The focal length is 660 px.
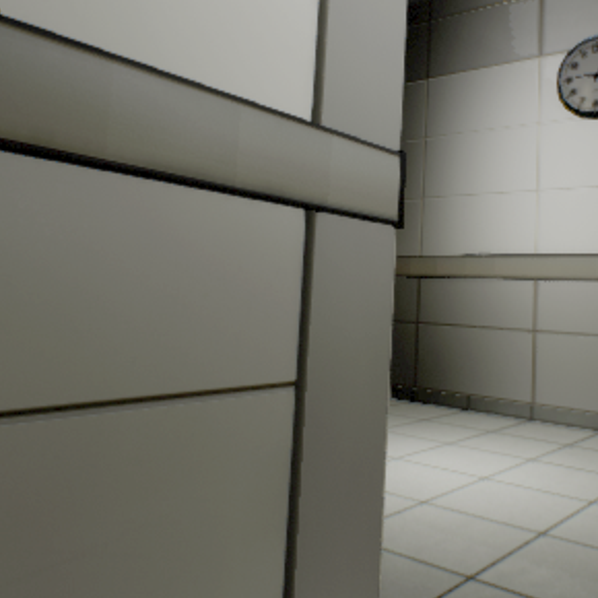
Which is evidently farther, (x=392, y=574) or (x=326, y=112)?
(x=392, y=574)

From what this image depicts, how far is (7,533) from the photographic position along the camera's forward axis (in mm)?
1025

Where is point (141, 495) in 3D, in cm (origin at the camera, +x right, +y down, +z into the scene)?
(-25, 31, 117)

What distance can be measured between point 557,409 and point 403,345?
53.3 inches

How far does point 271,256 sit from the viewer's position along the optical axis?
4.40 feet

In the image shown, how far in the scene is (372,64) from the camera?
4.92 ft

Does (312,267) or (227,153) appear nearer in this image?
(227,153)

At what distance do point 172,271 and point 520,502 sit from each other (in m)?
2.06

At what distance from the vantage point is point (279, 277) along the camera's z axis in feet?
4.47

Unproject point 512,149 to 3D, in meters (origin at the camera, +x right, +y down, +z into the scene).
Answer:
(1.59, -1.12, 4.63)

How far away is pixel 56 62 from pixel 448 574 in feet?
5.65

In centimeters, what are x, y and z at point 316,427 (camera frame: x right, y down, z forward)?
(5, 26, 142)

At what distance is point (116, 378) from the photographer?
1124 mm

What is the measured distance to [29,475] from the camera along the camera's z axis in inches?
41.0

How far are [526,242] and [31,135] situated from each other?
162 inches

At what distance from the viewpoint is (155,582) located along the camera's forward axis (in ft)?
3.94

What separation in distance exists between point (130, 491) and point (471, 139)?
4.35m

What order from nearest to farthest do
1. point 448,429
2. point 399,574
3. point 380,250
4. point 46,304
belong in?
point 46,304
point 380,250
point 399,574
point 448,429

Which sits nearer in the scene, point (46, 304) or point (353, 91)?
point (46, 304)

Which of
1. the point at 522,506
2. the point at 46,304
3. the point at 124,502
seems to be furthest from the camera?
the point at 522,506

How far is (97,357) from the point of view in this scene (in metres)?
1.10

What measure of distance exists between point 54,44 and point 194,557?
88 cm

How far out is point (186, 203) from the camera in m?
1.19
